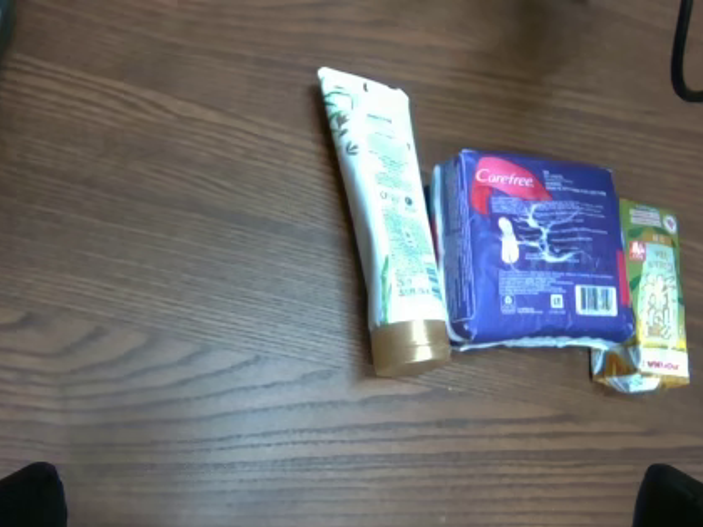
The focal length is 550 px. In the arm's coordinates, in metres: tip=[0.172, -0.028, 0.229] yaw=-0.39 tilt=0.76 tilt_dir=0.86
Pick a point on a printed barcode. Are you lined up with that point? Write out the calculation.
Printed barcode: pixel (596, 298)
Spot straight below the gripper: (220, 457)
Gap right in the image: about 0.227 m
Gap up in the image: about 0.101 m
Image right, in the arm's axes = (cos(yaw), sin(yaw)) = (cos(-0.39), sin(-0.39)) = (0.925, -0.380)
Image up, in the arm's axes = (-sin(yaw), cos(yaw)) = (0.380, 0.925)
Move = gap right * image right + gap up * image up = 0.227 * (0.925, -0.380) + 0.101 * (0.380, 0.925) = (0.248, 0.007) m
Goal = tip + move = (0.172, -0.028) + (0.248, 0.007) = (0.420, -0.021) m
Distance to move = sqrt(0.248^2 + 0.007^2) = 0.248 m
Lined up (within 0.02 m)? 0.248 >= 0.02, so no
